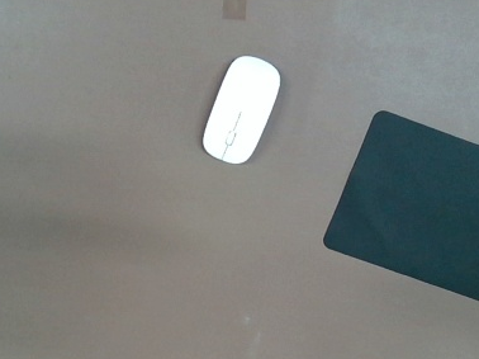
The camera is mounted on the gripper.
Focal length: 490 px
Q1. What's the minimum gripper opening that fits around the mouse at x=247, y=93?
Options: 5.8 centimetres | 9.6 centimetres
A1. 5.8 centimetres

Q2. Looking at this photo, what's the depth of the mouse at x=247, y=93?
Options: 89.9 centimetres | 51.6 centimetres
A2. 51.6 centimetres

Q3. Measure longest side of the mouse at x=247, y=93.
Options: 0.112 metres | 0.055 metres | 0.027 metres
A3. 0.112 metres

